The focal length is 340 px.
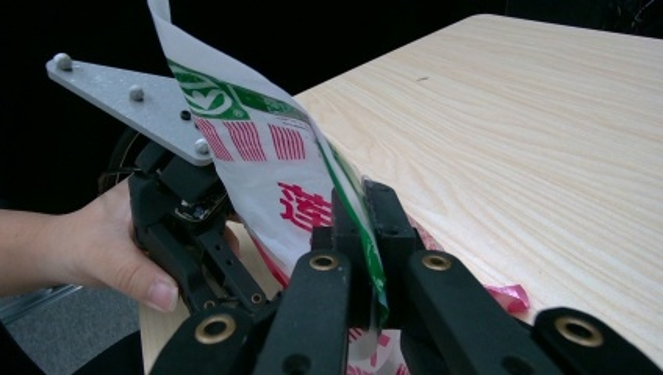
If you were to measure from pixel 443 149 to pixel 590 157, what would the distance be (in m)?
0.116

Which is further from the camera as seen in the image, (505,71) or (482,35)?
(482,35)

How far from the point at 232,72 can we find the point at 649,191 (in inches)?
11.63

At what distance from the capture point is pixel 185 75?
0.287ft

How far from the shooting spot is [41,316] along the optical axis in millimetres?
1114

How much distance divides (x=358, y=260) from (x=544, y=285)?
182 mm

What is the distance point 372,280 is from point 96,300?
4.430 ft

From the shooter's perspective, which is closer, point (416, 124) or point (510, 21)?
point (416, 124)

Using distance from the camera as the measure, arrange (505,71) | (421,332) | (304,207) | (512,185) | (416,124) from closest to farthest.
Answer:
(421,332) → (304,207) → (512,185) → (416,124) → (505,71)

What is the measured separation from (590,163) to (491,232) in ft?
0.359

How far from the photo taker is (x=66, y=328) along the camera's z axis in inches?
41.51

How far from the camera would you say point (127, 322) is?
103.0 centimetres

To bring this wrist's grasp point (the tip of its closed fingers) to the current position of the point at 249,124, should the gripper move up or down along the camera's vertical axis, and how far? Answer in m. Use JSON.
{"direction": "up", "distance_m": 0.024}

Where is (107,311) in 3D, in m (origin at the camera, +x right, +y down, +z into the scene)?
(-0.713, 0.398, 1.074)

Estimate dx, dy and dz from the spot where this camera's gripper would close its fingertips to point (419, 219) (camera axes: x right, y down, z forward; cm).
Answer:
(6.1, 1.9, 15.3)

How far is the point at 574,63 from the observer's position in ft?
1.270

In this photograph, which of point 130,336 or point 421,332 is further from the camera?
point 130,336

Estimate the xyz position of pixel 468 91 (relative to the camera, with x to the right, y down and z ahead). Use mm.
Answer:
(158, -111, 391)

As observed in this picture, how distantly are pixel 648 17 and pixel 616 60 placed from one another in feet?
5.077

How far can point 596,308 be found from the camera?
18.9 centimetres

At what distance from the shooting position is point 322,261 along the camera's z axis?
0.074 m

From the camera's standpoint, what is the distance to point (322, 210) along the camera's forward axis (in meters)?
0.116

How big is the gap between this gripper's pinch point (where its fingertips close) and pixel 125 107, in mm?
98

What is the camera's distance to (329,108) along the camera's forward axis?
43.5cm

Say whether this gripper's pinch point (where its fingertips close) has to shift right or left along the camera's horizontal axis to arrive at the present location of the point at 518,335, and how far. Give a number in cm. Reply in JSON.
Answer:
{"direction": "right", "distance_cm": 2.0}

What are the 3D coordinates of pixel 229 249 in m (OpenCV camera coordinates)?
(-0.054, 0.033, 0.179)

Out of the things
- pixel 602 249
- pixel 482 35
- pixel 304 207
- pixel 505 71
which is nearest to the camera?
pixel 304 207
